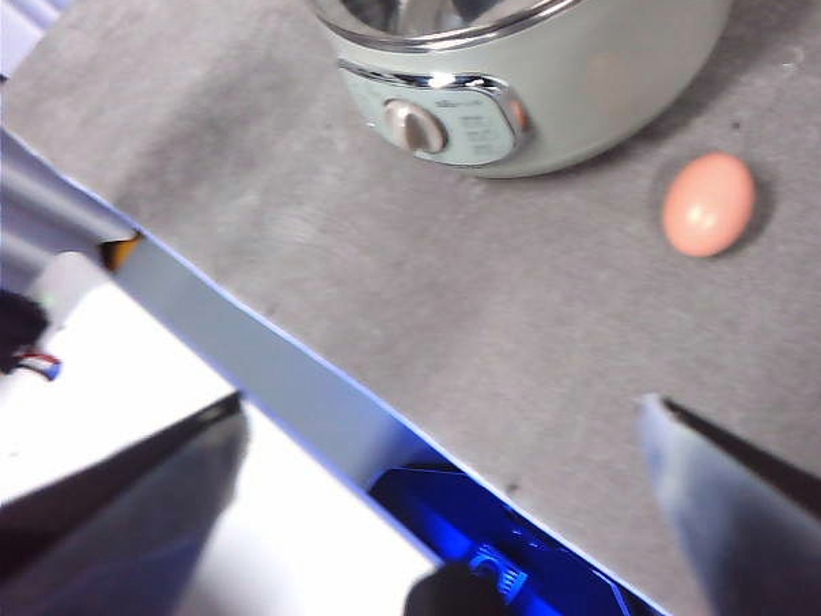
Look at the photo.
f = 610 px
Q: How far is the egg in front of your fingers, counting only the gripper's forward direction? Tell me briefly.
A: Roughly 202 millimetres ahead of the tips.
Q: What translation, sideways and vertical only, points the jaws at the egg? Answer in a sentence.
A: The offset is 139 millimetres to the right and 1 millimetre up.
Q: Would the gripper have to move left or right to meet the lid? Tell me briefly.
A: I'm going with left.
Q: Do the fingers need to come up or go down in the wrist cam's view to aim at the lid? Tell me briefly.
A: Up, in the image.
